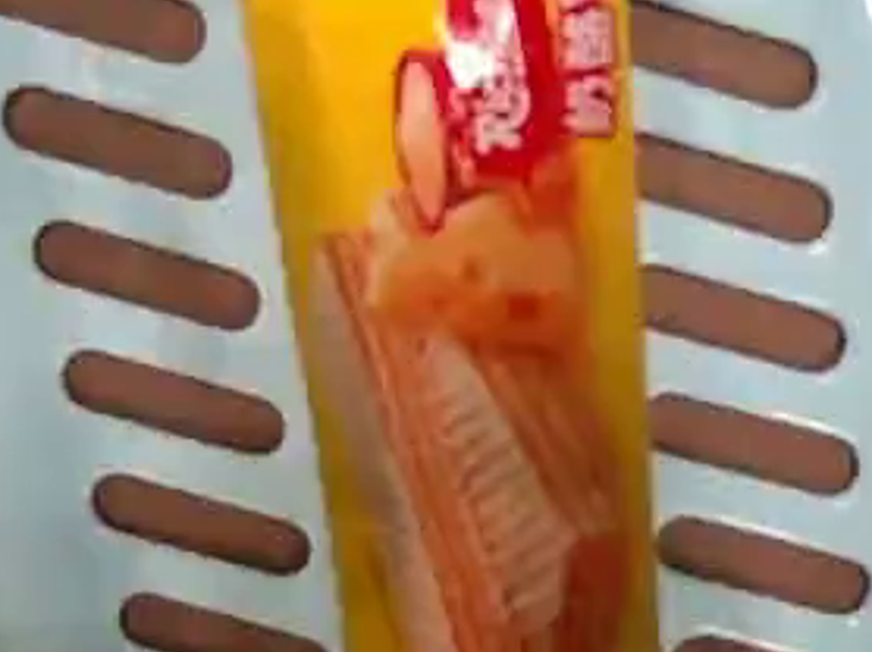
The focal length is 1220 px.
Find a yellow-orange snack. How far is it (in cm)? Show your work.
Location: (443, 286)
Edge pixels: (297, 325), (641, 304)
Size in the image = sqrt((641 - 297)^2 + (325 - 304)^2) = 345 px
Physical size: about 2.9 cm
Distance from the camera = focal length * physical size / size in the image = 1220 * 2.9 / 345 = 10.3 cm
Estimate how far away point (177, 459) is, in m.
0.205
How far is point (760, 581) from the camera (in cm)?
20.9
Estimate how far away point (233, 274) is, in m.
0.199
